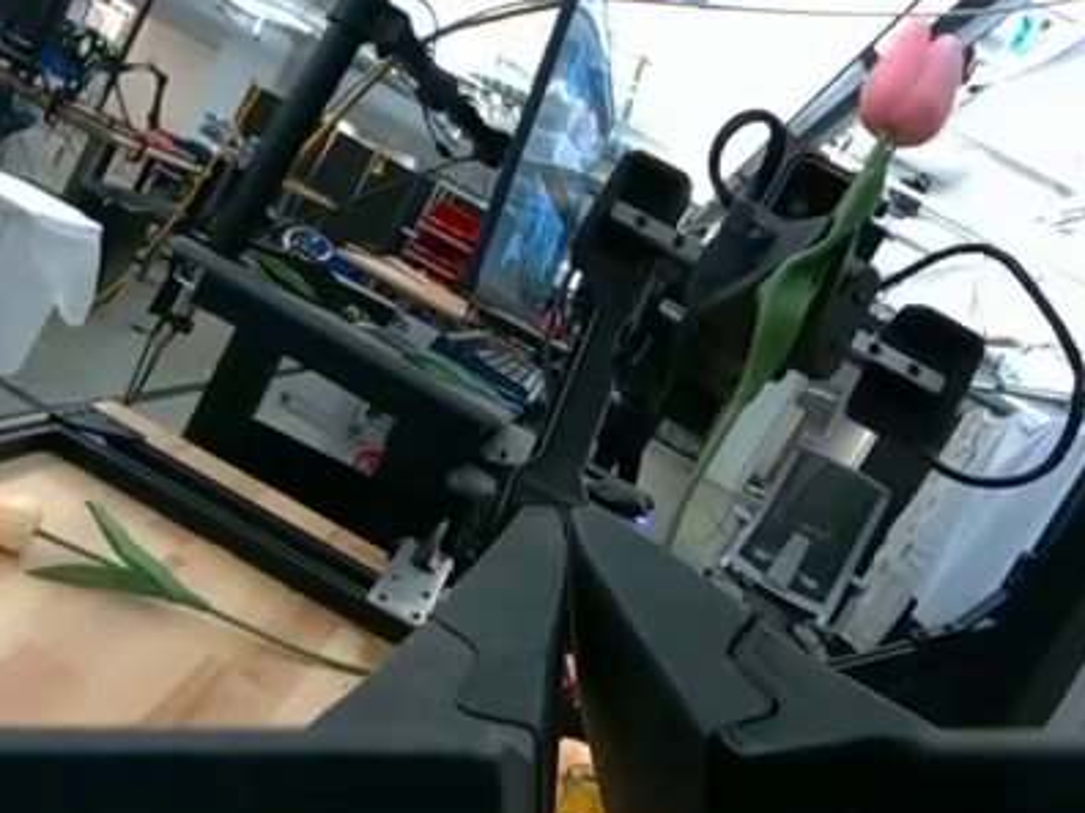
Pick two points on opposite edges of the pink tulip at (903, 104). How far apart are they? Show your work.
Actual size ≈ 3.9 cm
Edge pixels: (886, 140), (936, 40)
Apparent size = √((936 - 886)² + (140 - 40)²) = 112 px
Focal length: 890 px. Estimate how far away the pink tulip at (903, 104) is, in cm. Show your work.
Depth = focal length · actual size / apparent size = 890 · 3.9 / 112 = 31.0 cm
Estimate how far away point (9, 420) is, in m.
0.682
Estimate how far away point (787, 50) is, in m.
3.637
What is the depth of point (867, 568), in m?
4.003
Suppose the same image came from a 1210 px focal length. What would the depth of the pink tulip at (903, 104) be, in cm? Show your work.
Depth = focal length · actual size / apparent size = 1210 · 3.9 / 112 = 42.1 cm
